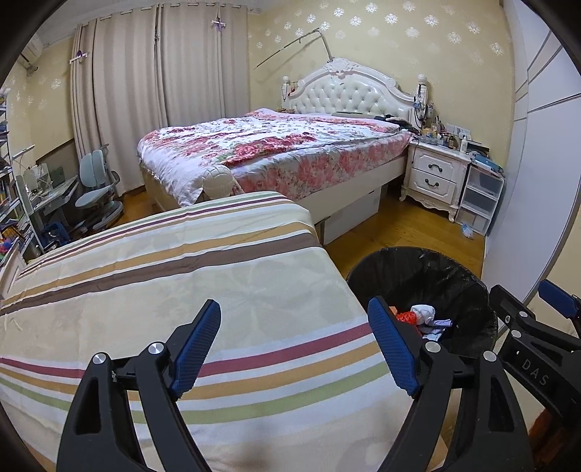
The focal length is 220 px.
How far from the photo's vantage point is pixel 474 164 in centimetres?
118.3

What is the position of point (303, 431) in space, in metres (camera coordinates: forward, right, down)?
(0.114, 0.007, 0.130)

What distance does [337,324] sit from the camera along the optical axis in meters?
0.191

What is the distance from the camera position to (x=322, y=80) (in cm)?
207.8

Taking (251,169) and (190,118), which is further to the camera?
(190,118)

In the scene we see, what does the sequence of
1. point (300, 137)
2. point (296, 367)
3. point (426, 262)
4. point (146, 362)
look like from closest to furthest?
point (146, 362), point (296, 367), point (426, 262), point (300, 137)

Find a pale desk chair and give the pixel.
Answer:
(96,189)

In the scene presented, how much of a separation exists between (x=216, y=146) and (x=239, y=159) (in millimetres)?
248

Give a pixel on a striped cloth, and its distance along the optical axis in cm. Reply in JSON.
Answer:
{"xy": [182, 291], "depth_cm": 22.3}

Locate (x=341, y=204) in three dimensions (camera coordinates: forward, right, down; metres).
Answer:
(1.169, 0.255, -0.213)

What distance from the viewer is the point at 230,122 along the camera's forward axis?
1.912 m

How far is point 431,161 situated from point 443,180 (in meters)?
0.179

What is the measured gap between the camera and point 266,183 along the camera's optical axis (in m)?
0.746

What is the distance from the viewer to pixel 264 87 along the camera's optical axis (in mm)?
2781

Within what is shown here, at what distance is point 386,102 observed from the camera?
173.6cm

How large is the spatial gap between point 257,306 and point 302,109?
287.7cm

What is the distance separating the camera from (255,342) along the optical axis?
177 millimetres

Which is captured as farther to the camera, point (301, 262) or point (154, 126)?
point (154, 126)

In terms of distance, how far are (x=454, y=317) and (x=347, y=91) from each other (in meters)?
2.428
